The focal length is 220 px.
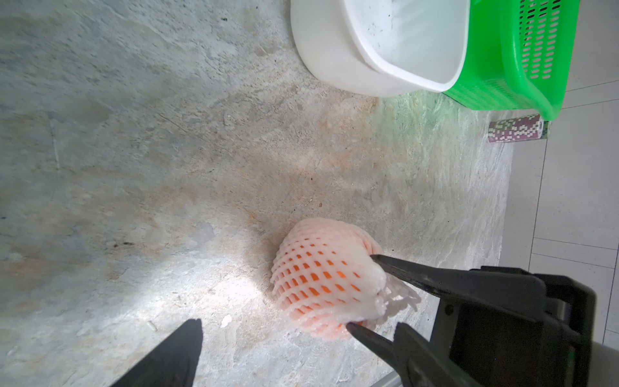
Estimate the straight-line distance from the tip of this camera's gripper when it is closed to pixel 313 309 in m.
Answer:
0.046

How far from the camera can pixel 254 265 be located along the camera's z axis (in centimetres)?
16.5

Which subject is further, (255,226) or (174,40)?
(255,226)

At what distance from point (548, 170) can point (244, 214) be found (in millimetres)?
739

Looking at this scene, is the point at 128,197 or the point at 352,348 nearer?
the point at 128,197

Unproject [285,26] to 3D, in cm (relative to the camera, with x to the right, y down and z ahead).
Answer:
(-1.1, -12.2, 16.0)

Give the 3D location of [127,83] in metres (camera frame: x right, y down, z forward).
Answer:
(-0.090, -0.059, 0.113)

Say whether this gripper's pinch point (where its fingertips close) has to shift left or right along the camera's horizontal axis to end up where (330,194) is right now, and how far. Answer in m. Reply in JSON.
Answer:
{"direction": "right", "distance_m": 0.028}

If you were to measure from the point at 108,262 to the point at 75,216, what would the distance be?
27 mm

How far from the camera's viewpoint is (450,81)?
7.14 inches

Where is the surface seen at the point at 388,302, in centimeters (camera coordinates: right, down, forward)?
(5.5, 5.9, 13.7)

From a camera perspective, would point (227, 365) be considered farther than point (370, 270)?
Yes

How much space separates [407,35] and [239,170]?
0.223 metres

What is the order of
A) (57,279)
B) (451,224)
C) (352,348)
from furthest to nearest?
(451,224) > (352,348) > (57,279)

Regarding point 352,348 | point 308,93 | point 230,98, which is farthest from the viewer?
point 352,348

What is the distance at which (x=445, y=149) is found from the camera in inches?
12.84

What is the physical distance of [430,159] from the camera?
30.4 centimetres

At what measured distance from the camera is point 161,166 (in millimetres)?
125

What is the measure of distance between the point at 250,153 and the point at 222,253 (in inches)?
2.71

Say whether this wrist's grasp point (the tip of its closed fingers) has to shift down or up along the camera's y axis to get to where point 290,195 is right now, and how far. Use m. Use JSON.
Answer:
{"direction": "up", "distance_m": 0.056}

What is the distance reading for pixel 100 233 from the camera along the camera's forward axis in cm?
11.3

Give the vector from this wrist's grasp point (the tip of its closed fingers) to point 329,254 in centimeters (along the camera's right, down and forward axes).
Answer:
(1.8, -1.9, 4.7)

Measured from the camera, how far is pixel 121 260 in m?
0.119

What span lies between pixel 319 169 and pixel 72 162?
154 mm

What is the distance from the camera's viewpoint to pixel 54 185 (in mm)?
102

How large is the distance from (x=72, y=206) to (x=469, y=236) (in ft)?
1.774

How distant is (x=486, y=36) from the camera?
19.8 centimetres
